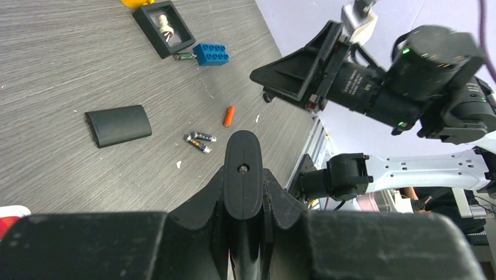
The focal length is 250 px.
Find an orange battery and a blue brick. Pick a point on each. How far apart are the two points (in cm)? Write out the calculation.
Orange battery: at (230, 114), depth ≈ 43.8 cm
Blue brick: at (212, 56), depth ≈ 42.5 cm
Gap in the image plane ≈ 9.9 cm
Depth gap = 43.8 - 42.5 = 1.3 cm
Total distance = √(gap in the image plane² + depth gap²) = √(9.9² + 1.3²) = 10.0 cm
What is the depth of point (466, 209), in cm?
82.6
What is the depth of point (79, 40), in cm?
27.2
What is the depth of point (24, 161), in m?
0.21
